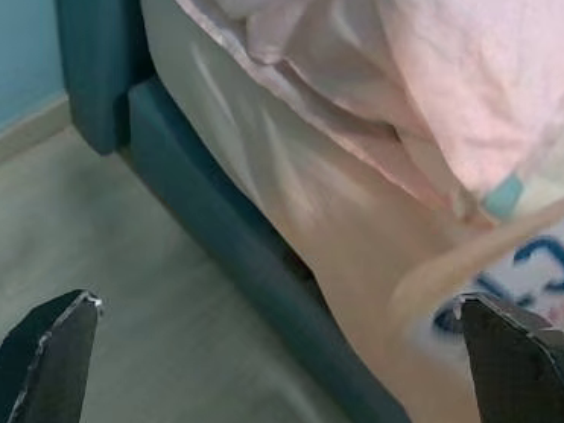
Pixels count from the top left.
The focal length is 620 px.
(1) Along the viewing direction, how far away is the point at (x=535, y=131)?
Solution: 38.7cm.
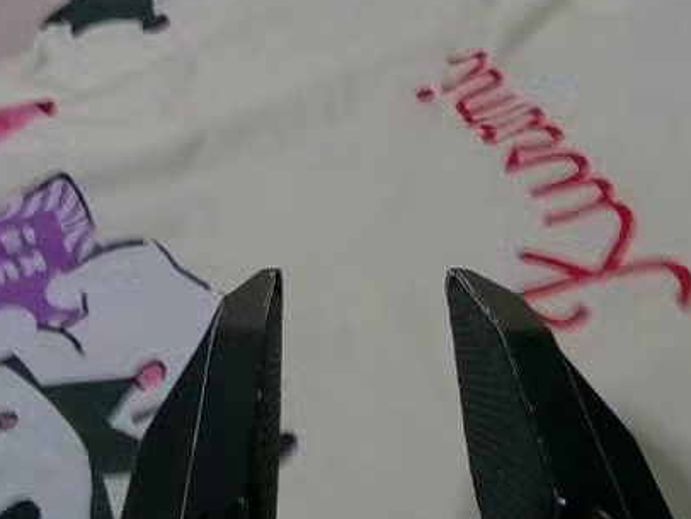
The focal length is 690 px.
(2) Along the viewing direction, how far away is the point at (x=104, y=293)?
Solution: 24.5cm.
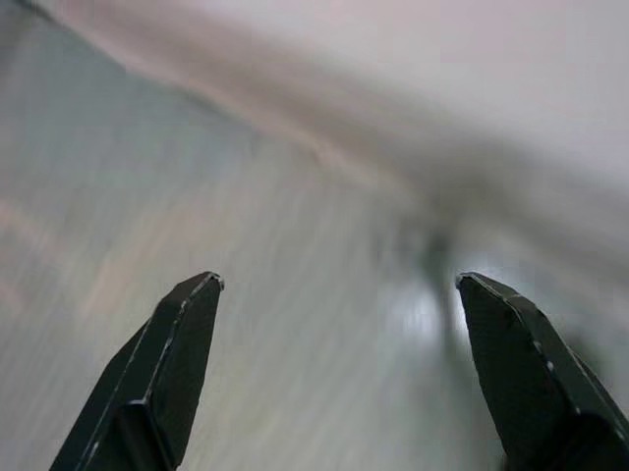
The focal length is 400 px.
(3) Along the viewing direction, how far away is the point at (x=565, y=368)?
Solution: 7.1cm.
